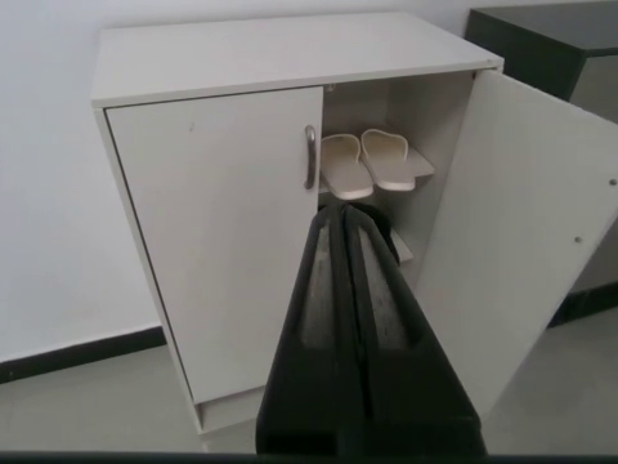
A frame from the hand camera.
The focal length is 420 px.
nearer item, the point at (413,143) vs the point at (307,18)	The point at (307,18)
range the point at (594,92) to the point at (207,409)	90.7 cm
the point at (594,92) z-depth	60.8 cm
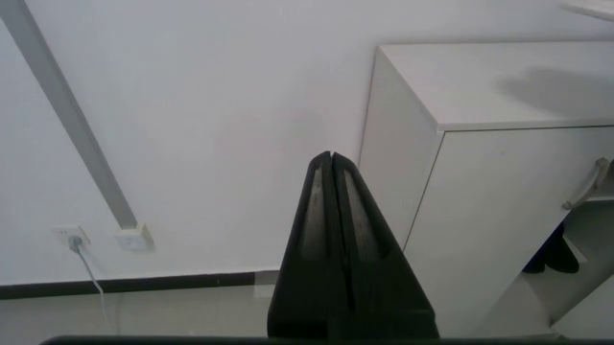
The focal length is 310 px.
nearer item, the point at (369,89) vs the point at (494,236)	The point at (494,236)
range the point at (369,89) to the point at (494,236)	31.1 cm
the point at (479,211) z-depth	39.1 cm
